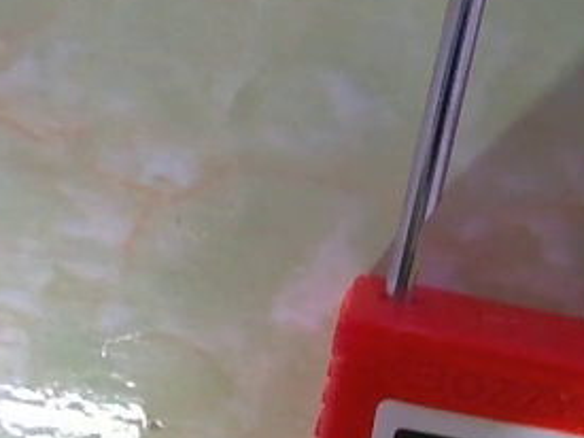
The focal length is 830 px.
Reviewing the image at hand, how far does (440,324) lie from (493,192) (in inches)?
0.81

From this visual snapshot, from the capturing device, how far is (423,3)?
0.322ft

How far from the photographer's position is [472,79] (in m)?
0.099

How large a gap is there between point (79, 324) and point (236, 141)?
0.104 feet

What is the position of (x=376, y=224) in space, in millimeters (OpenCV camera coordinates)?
(11, 1, 104)

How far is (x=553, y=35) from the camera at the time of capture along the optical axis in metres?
0.096

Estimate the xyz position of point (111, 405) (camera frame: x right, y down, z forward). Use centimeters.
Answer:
(-2.4, 2.5, 11.3)

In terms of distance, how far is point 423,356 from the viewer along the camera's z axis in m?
0.086

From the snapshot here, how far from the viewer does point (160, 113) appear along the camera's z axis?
4.14 inches

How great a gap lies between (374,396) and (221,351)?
2.9 cm

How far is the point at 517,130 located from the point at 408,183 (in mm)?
15

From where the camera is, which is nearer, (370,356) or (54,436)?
(370,356)

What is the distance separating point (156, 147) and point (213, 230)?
1.2cm

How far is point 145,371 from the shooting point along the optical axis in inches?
4.39

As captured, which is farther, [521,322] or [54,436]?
[54,436]

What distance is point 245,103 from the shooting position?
0.103 meters

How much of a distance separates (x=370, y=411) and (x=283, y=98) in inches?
1.55

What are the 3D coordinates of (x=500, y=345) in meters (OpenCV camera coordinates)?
(0.022, 0.014, 0.087)

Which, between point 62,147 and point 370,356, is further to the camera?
point 62,147

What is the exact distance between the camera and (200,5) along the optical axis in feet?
0.335

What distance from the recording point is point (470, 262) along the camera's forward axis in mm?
103
